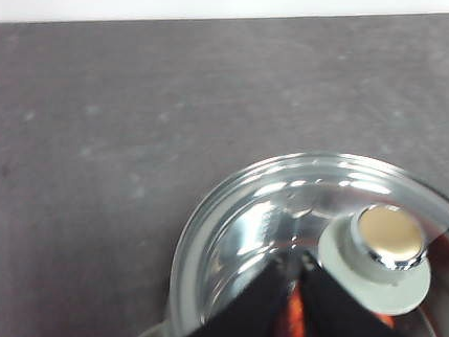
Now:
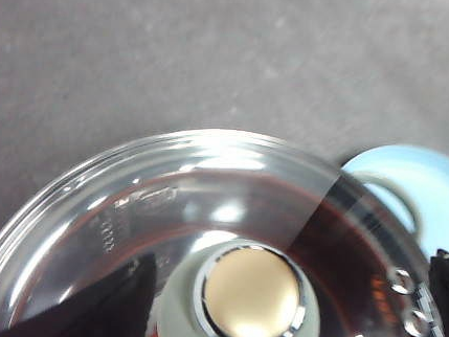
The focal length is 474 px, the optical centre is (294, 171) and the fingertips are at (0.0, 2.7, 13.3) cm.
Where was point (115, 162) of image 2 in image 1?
[286, 165]
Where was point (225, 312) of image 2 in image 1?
[370, 240]
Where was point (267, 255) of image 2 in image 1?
[400, 214]
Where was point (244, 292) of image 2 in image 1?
[383, 232]
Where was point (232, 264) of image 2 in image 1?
[377, 214]
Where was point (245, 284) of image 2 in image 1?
[385, 227]
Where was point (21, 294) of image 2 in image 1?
[215, 243]
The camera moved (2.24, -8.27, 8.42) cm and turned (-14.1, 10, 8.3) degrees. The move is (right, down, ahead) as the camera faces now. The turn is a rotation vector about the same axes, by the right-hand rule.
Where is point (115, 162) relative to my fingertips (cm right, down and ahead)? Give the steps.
Same point in image 1: (286, 165)
Lens distortion: small
Corrected for the turn = (286, 165) rotated by (14.1, -10, -8.3) degrees = (191, 52)
Shift in y = 52 - 162 = -110 px
Pixels from centre = 52 - 171 = -119 px
Depth = (focal length * move down - pixels from centre * move ahead) / shift = (474 * (-8.27) - (-119) * 8.42) / (-110) = (-3919.98 - (-1001.98)) / (-110) = -2918 / (-110) = 26.5 cm
Right of the camera = (x - centre x) * depth / focal length = (115 - 294) * 26.5 / 474 = -10.0 cm
Down from the camera = (y - centre y) * depth / focal length = (162 - 171) * 26.5 / 474 = -0.5 cm
Offset = (right, down, depth) - fingertips = (-10.0, -0.5, 26.5) - (0.0, 2.7, 13.3) = (-10.0, -3.2, 13.2) cm
Between the fingers? no
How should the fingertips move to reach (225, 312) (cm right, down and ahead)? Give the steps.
Same point in image 1: (370, 240)
Lens distortion: small
Corrected for the turn = (370, 240) rotated by (14.1, -10, -8.3) degrees = (287, 117)
Shift in y = 117 - 312 = -195 px
Pixels from centre = 117 - 171 = -54 px
Depth = (focal length * move down - pixels from centre * move ahead) / shift = (474 * (-8.27) - (-54) * 8.42) / (-195) = (-3919.98 - (-454.68)) / (-195) = -3465.3 / (-195) = 17.8 cm
Right of the camera = (x - centre x) * depth / focal length = (225 - 294) * 17.8 / 474 = -2.6 cm
Down from the camera = (y - centre y) * depth / focal length = (312 - 171) * 17.8 / 474 = 5.3 cm
Offset = (right, down, depth) - fingertips = (-2.6, 5.3, 17.8) - (0.0, 2.7, 13.3) = (-2.6, 2.6, 4.5) cm
Between the fingers? no
